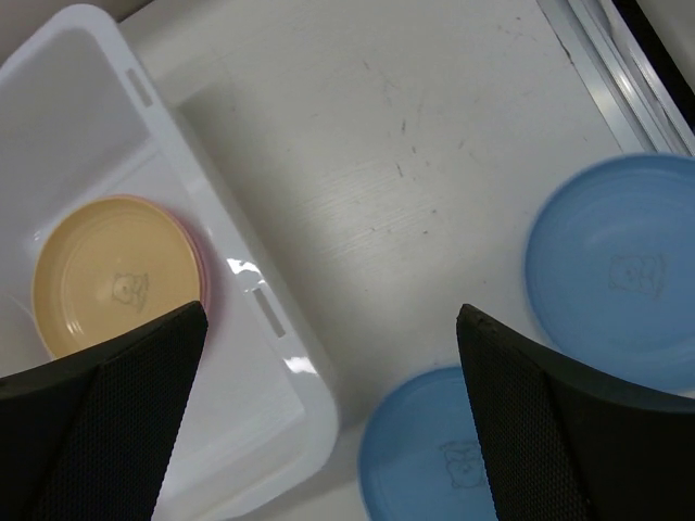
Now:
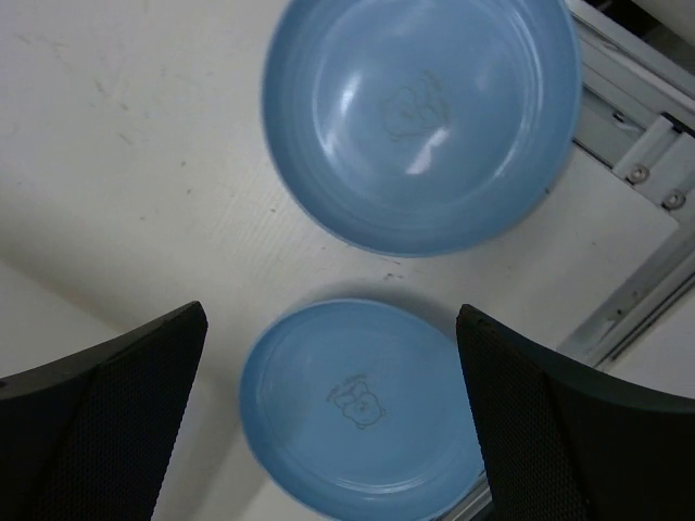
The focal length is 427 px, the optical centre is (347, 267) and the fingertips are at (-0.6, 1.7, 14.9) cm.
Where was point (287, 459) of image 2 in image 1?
[374, 481]
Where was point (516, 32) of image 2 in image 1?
out of view
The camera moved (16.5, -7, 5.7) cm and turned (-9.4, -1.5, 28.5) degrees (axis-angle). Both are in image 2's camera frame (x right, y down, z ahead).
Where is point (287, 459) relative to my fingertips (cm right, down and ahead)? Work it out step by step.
Same point in image 1: (374, 481)
Lens distortion: small
Without the rotation = (374, 481) rotated by (9.4, 1.5, -28.5) degrees = (460, 364)
Disparity in x = 460 − 287 = 173 px
Pixels from centre = 460 − 347 = 113 px
Depth = (focal length × move right − pixels from centre × move ahead) / disparity = (427 × 16.5 − 113 × 5.7) / 173 = (7045.5 − 644.1) / 173 = 6401.4 / 173 = 37.0 cm
Right of the camera ≈ -5.3 cm
Down from the camera ≈ 16.9 cm
Offset = (right, down, depth) − fingertips = (-5.3, 16.9, 37.0) − (-0.6, 1.7, 14.9) = (-4.7, 15.2, 22.1) cm
Between the fingers? no
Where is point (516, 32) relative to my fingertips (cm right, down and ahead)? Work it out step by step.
Same point in image 1: out of view, so can't triangulate
Estimated depth ≈ 25.9 cm
Right of the camera ≈ 10.4 cm
Down from the camera ≈ -14.5 cm
Offset = (right, down, depth) − fingertips = (10.4, -14.5, 25.9) − (-0.6, 1.7, 14.9) = (11.0, -16.2, 11.0) cm
Between the fingers? no
